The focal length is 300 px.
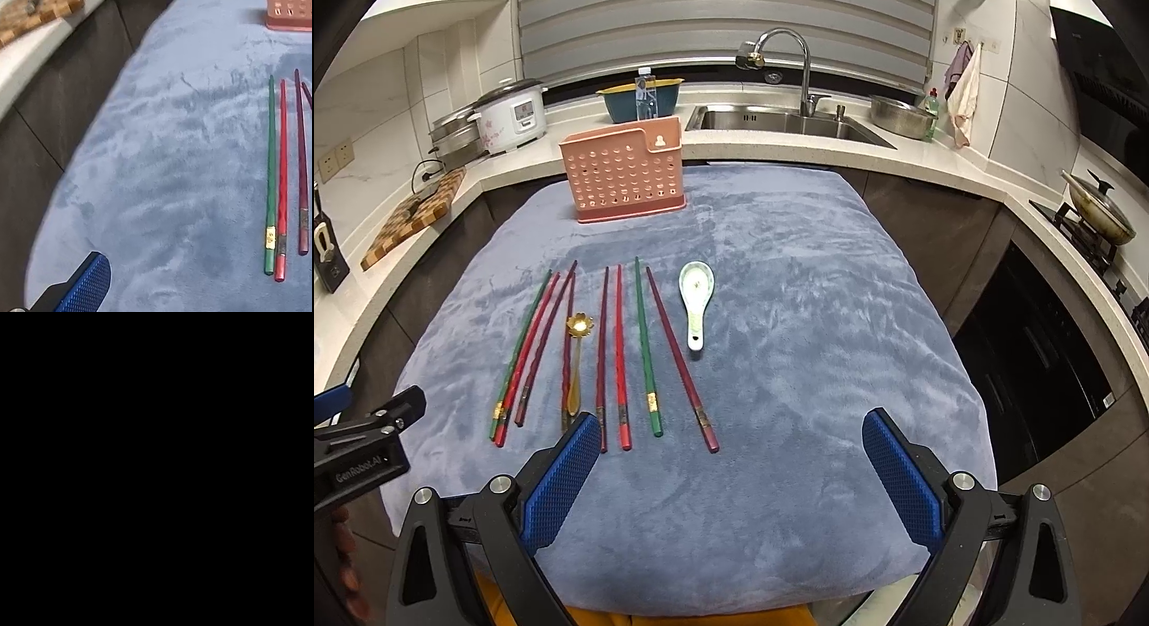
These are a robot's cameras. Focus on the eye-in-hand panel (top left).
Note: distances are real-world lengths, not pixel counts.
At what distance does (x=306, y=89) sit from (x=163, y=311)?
285mm

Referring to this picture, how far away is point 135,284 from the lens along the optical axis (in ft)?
0.775

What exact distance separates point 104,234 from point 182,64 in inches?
10.24

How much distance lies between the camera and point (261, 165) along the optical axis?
27.0cm

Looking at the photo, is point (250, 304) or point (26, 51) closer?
point (250, 304)

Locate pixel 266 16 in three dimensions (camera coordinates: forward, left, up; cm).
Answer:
(45.4, -18.1, 24.8)

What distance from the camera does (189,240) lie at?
0.246 m

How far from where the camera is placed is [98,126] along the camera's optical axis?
382 mm

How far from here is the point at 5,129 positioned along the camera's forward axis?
48.2cm

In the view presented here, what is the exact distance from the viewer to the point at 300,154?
0.263m

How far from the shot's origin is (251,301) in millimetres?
200

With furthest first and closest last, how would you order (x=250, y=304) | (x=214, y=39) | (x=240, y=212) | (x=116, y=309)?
(x=214, y=39)
(x=240, y=212)
(x=116, y=309)
(x=250, y=304)

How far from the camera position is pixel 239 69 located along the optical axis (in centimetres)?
37.0

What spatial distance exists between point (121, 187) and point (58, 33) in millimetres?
421

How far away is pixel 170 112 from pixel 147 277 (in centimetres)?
19.2

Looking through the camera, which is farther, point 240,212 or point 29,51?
point 29,51

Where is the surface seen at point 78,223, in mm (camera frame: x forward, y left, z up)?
(286, 80, -65)

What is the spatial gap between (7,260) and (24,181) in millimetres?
154

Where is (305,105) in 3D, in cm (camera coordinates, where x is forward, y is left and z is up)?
(30.1, -16.6, 5.9)

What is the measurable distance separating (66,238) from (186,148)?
155 mm

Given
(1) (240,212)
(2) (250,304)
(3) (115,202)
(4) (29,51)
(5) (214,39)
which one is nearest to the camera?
(2) (250,304)

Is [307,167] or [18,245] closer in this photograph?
[307,167]

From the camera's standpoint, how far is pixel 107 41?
2.459ft
